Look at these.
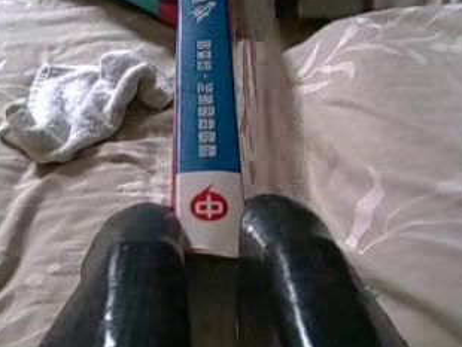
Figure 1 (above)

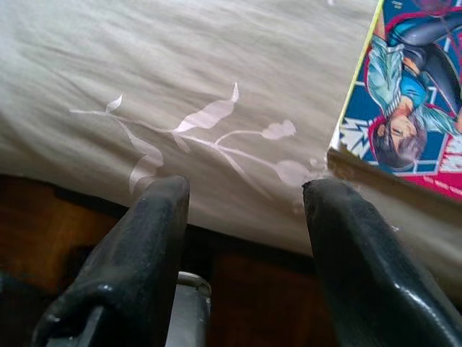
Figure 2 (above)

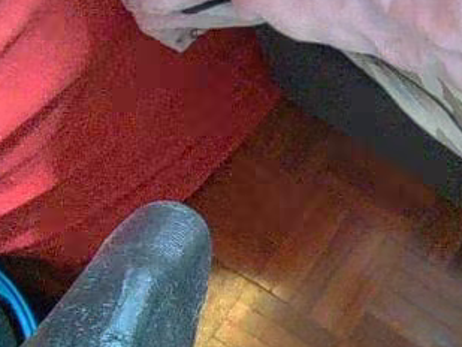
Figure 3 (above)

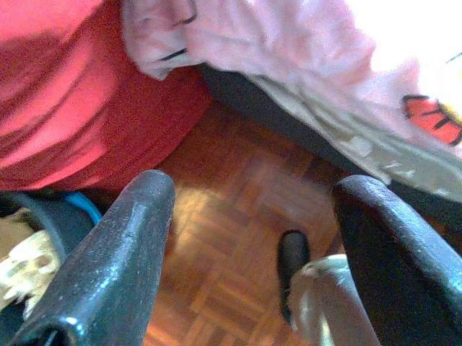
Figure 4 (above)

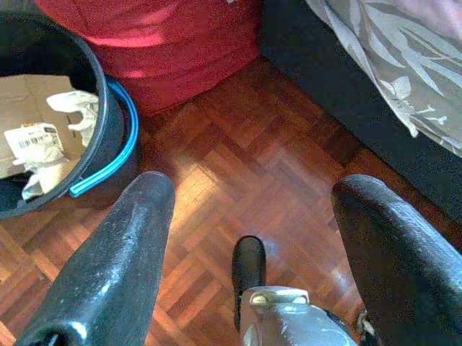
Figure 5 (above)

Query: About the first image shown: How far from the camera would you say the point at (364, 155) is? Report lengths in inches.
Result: Around 17.4 inches.
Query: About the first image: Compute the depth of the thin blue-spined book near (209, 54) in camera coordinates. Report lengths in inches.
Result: Around 5.1 inches.
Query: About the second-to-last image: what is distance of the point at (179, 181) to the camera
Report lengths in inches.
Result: Around 26.6 inches.
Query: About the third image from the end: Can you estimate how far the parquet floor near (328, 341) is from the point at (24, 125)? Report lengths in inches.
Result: Around 15.3 inches.
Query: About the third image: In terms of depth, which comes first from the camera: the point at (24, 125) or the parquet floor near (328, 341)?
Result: The point at (24, 125).
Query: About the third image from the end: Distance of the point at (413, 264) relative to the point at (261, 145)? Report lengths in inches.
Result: Around 8.6 inches.
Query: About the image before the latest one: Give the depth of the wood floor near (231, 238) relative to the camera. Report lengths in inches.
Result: Around 25.7 inches.
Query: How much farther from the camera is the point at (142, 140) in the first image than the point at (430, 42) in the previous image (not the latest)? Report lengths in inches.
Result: 16.0 inches.
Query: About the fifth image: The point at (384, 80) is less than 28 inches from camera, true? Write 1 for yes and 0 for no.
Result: 1
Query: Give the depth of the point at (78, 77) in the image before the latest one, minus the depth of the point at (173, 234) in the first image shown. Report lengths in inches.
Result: 9.9 inches.
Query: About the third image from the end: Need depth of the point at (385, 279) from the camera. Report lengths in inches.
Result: Around 25.4 inches.
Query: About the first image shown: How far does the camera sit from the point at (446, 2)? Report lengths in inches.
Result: Around 29.6 inches.
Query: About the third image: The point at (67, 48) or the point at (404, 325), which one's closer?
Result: The point at (67, 48).
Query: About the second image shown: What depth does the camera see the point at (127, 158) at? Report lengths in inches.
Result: Around 10.7 inches.
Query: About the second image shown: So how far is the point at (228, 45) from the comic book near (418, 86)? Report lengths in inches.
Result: Around 7.0 inches.
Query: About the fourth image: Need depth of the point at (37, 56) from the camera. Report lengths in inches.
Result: Around 9.6 inches.
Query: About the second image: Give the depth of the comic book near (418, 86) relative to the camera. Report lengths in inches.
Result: Around 10.2 inches.
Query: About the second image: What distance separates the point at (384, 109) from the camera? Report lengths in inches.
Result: Around 10.0 inches.
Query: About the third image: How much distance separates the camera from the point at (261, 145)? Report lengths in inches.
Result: Around 27.5 inches.
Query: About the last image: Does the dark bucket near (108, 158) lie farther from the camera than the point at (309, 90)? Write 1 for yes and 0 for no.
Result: 0
